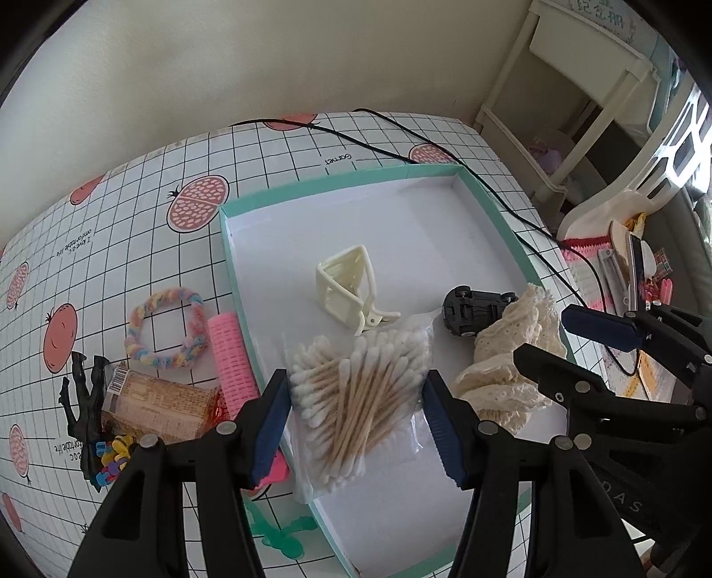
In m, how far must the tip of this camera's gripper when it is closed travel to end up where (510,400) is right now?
0.096

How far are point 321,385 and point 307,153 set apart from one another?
0.790 ft

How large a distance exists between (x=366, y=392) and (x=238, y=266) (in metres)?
0.141

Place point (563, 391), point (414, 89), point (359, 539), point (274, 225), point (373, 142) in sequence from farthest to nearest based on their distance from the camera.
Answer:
point (414, 89)
point (373, 142)
point (274, 225)
point (359, 539)
point (563, 391)

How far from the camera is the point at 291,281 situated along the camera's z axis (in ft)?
0.639

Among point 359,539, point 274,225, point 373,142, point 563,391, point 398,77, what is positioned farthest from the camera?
point 398,77

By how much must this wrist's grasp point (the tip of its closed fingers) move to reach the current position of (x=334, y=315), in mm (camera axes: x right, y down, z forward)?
(-13, -29, 54)

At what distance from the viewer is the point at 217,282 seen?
0.621 ft

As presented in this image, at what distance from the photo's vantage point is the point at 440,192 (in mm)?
251

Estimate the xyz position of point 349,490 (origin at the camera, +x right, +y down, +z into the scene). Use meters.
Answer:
(-0.003, 0.120, 0.150)

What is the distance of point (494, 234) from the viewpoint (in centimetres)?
23.1

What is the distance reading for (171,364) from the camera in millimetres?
147

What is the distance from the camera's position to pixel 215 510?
0.144ft

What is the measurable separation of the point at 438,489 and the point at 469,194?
26.4 centimetres

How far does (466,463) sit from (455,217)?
0.756 feet

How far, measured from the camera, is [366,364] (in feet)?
0.368

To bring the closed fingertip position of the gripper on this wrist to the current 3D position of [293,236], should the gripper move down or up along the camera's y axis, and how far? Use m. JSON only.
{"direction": "up", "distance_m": 0.090}

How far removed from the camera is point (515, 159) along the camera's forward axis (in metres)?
0.348

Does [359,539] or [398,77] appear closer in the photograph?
[359,539]

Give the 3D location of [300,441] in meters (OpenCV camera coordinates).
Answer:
(-0.024, 0.060, 0.109)

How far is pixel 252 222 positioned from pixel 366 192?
102 mm

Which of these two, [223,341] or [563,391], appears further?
[223,341]

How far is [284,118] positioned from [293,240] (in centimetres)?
19.3

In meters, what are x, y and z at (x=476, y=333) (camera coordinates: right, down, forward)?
(0.084, 0.019, 0.175)

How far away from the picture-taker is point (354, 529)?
139 mm

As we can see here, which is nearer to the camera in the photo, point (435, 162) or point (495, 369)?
point (495, 369)

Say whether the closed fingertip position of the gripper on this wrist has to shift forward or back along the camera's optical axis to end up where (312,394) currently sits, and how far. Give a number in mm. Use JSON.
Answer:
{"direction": "back", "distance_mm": 22}
